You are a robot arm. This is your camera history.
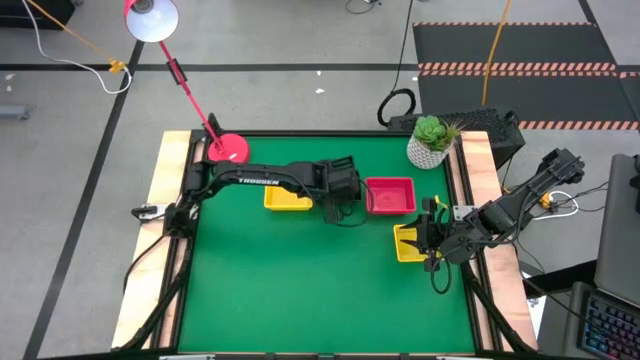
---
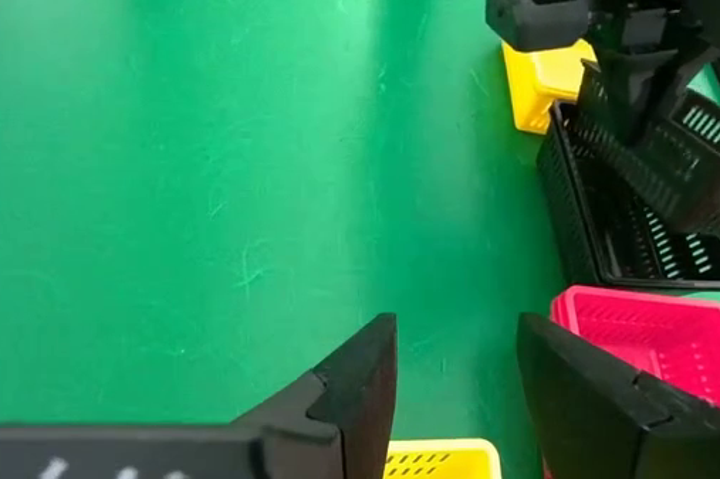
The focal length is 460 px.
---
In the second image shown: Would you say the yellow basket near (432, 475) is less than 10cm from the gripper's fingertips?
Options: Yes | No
No
